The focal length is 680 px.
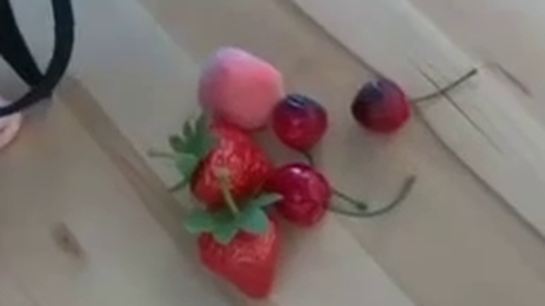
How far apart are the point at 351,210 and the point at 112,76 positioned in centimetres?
12.6

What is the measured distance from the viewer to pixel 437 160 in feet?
0.905

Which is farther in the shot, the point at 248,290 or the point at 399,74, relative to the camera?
the point at 399,74

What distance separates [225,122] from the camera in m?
0.282

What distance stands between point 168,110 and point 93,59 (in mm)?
46

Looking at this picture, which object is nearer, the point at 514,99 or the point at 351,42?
the point at 514,99

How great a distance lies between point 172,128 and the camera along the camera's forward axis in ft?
1.006

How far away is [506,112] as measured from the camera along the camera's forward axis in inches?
10.85

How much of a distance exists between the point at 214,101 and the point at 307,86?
0.140ft

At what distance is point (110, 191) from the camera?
0.304 metres

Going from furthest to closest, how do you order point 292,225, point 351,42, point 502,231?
point 351,42 → point 292,225 → point 502,231

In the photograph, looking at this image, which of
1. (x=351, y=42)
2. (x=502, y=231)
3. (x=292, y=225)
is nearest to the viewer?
(x=502, y=231)

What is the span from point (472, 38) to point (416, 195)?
0.073 meters

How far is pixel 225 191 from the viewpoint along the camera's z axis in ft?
0.856

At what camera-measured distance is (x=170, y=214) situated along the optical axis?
29.4 cm

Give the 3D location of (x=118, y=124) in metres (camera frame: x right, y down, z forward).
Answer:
(-0.067, -0.012, 0.313)

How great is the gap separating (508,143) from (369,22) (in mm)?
81

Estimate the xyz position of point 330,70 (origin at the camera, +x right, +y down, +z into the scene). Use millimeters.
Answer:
(26, -35, 299)

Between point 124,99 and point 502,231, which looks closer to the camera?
point 502,231

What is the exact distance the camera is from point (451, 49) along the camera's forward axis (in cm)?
29.0

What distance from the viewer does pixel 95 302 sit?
289 millimetres

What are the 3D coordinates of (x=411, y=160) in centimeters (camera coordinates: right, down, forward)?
(5.8, 0.3, 27.8)

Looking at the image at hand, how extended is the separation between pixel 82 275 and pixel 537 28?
0.716 ft
